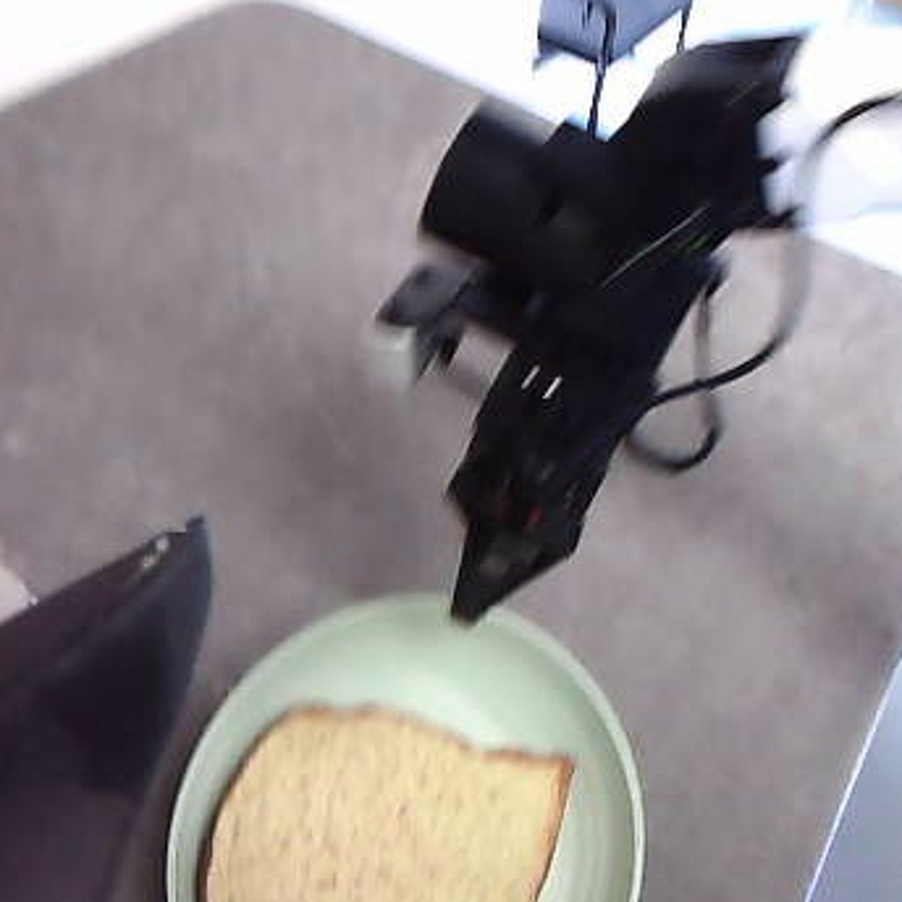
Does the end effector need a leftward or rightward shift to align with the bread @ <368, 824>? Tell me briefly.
To center on the bread @ <368, 824>, the arm must translate left.
